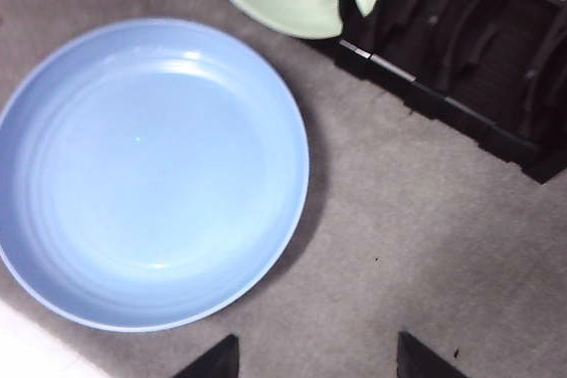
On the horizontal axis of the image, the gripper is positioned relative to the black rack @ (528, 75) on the left.
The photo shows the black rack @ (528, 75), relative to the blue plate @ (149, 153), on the right.
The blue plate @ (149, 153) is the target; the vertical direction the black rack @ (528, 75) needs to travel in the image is down.
